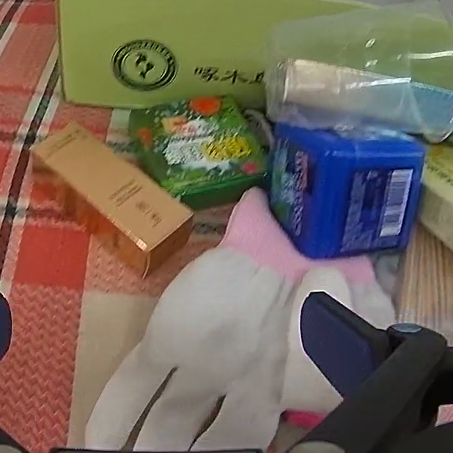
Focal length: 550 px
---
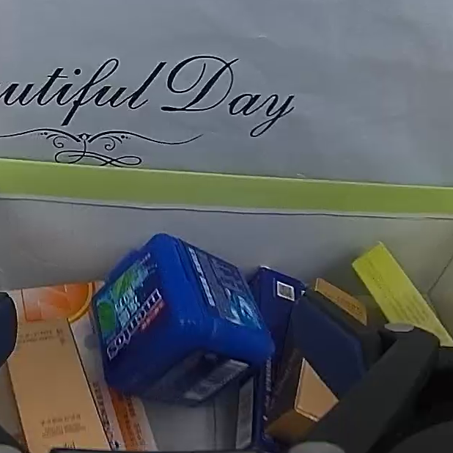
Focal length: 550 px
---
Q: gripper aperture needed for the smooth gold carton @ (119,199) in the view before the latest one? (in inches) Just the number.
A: 1.4
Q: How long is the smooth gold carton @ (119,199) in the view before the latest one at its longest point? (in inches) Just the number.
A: 3.3
